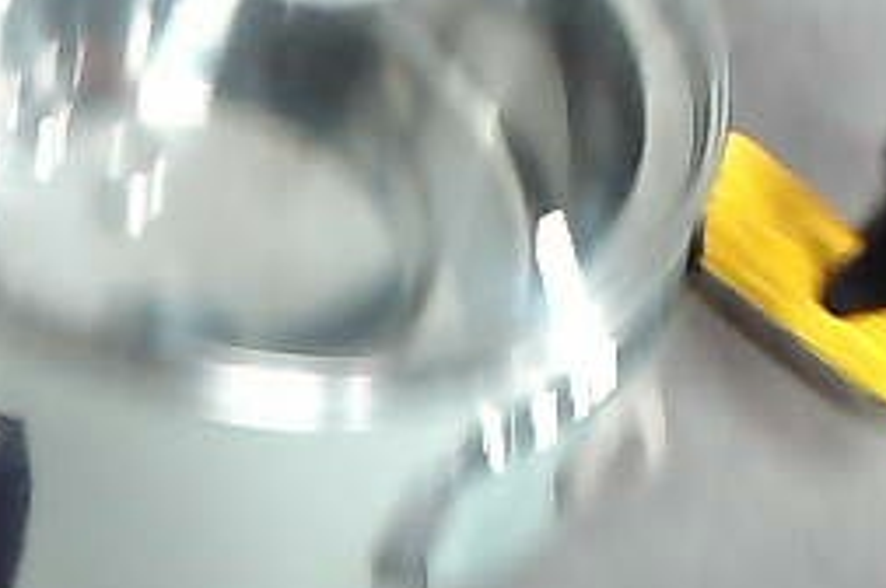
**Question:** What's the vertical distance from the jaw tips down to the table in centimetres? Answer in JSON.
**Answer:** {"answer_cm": 29.7}

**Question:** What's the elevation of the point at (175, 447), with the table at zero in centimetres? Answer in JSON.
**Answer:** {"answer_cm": 11.8}

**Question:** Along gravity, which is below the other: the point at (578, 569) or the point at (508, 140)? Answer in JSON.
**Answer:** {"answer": "point at (578, 569)"}

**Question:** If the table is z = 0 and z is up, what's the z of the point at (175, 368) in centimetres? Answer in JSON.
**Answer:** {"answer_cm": 13.6}

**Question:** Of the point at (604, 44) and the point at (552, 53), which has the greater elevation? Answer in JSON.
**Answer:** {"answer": "point at (604, 44)"}

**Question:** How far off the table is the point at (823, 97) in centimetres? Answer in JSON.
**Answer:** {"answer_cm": 0.0}

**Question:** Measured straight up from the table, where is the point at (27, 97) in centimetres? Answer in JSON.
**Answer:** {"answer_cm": 3.4}

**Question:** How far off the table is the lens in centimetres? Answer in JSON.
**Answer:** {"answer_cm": 40.6}

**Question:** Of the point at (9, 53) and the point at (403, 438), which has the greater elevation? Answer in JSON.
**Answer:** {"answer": "point at (403, 438)"}

